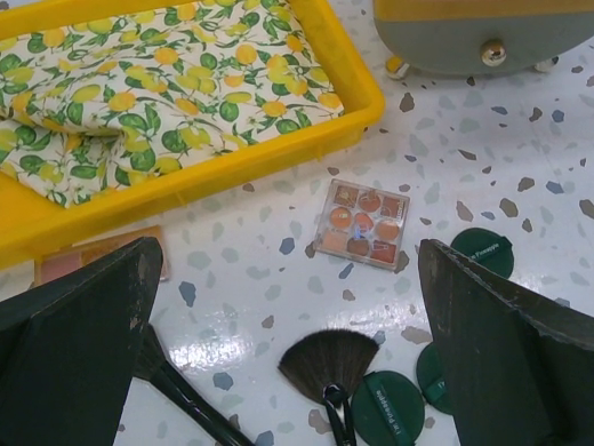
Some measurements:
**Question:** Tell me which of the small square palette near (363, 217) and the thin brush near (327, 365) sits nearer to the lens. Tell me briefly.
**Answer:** The thin brush.

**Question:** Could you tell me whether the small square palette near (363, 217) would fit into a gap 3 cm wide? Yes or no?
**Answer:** No

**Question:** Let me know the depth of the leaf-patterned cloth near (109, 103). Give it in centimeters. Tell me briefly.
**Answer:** 36.0 cm or so.

